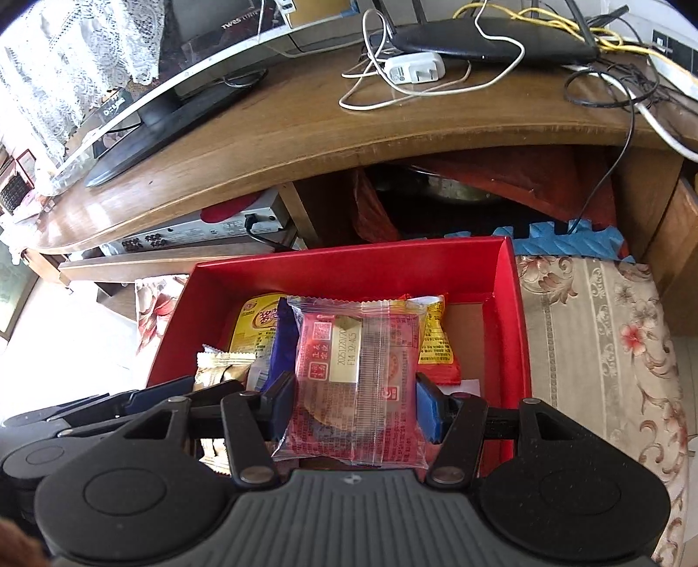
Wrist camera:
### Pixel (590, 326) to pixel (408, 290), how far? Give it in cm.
16.1 cm

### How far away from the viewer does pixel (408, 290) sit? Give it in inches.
10.7 in

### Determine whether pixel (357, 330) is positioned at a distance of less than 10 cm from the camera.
no

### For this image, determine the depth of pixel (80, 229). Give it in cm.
36.7 cm

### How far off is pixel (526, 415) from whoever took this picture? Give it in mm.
76 mm

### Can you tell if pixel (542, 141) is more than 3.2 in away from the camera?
yes

